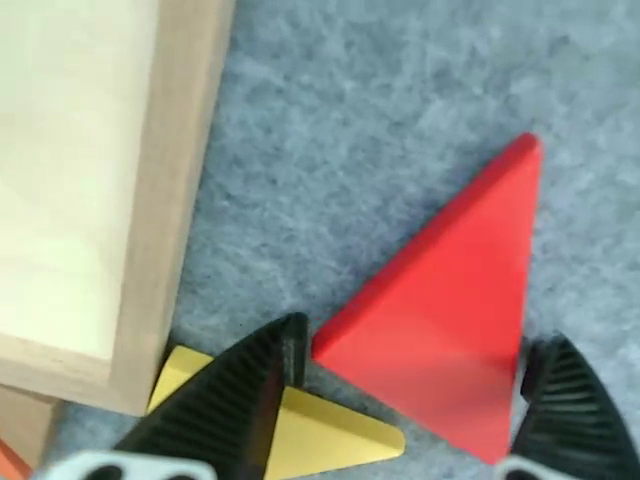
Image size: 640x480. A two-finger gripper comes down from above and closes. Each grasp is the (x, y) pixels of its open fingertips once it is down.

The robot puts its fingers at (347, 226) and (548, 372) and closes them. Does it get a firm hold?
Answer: Yes

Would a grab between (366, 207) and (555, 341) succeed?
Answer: Yes

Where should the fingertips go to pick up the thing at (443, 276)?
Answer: [[334, 219], [545, 400]]

